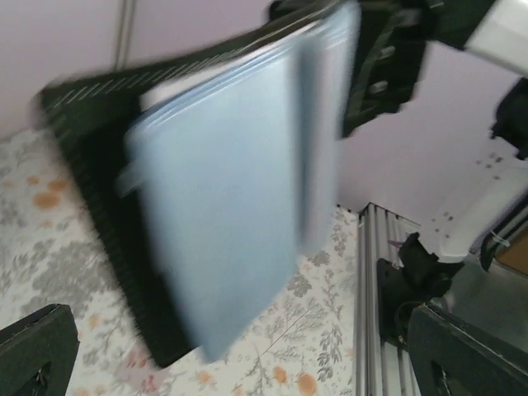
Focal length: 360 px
Where does the card holder at (90, 105) sit, left or right, with respect to the gripper?
Answer:
left
After a 0.02 metres push forward along its pointing axis, is the end effector still shy of the card holder at (90, 105)? Write 1 for yes and 0 for no.
Answer:
0
Gripper vs the card holder at (90, 105) in the camera picture: move up or move down to point straight at it?
Answer:
up
